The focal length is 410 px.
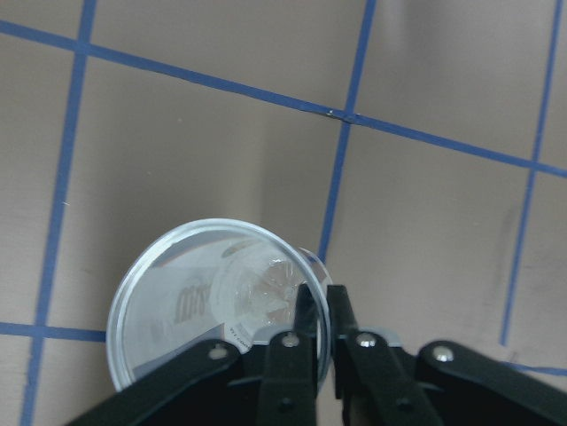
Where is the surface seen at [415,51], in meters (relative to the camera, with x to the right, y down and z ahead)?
(0.130, -0.166, 0.430)

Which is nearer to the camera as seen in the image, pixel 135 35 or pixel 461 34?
pixel 135 35

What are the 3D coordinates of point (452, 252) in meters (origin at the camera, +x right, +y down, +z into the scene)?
(0.182, 0.046, 0.466)

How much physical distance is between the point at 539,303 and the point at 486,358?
0.491 metres

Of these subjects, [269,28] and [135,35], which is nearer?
[135,35]

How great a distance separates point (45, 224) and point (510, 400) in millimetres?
351

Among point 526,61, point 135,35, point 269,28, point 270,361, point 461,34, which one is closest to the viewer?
point 270,361

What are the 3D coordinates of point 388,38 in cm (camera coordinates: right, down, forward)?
(9.9, -17.4, 41.9)

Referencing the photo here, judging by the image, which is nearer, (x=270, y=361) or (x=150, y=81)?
(x=270, y=361)

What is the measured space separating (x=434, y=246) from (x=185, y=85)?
306mm

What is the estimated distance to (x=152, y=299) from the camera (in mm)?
187

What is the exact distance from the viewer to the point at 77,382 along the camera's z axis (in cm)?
35.4

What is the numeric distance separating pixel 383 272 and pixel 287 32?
0.258 metres

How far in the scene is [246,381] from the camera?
0.291ft

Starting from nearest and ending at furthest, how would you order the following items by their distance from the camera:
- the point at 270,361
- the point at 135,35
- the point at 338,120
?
the point at 270,361 → the point at 135,35 → the point at 338,120

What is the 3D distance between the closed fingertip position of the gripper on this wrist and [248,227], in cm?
5.4

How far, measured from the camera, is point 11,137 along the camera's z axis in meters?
0.324

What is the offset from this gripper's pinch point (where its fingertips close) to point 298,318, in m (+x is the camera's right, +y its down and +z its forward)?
(-0.009, -0.004, -0.025)

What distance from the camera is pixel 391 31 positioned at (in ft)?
1.375

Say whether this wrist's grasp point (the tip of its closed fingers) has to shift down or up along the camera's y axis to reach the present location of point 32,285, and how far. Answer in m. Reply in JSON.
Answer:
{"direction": "down", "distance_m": 0.022}

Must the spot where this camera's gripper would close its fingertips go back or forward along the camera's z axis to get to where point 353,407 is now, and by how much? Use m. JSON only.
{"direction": "back", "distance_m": 0.058}

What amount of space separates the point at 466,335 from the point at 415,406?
0.451 m

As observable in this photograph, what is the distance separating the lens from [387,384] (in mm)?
89

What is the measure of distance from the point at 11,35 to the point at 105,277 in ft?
0.668

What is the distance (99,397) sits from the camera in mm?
361

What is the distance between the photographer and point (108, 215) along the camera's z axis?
0.351 m

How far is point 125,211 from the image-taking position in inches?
13.98
